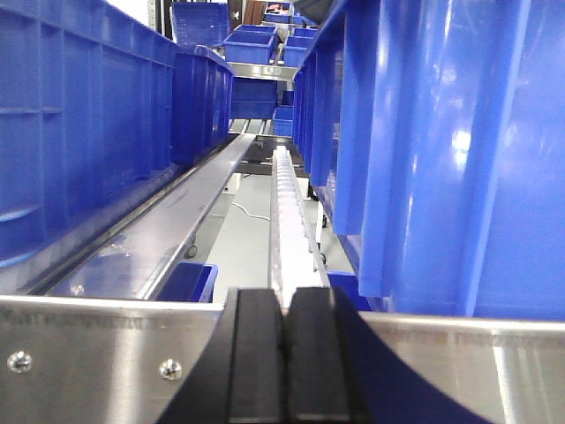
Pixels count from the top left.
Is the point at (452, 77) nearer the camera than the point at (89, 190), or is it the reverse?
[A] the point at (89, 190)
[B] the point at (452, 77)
[B]
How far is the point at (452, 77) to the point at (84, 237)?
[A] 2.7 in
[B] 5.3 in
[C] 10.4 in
[C]
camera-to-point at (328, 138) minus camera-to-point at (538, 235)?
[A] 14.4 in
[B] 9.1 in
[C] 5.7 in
[B]
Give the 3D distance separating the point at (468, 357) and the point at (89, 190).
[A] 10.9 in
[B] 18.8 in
[A]
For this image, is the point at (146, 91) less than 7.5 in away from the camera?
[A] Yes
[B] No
[B]
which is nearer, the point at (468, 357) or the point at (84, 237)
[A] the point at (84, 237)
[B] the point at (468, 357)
[B]
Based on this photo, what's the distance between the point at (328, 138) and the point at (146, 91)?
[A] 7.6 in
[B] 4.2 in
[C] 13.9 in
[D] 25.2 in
[A]
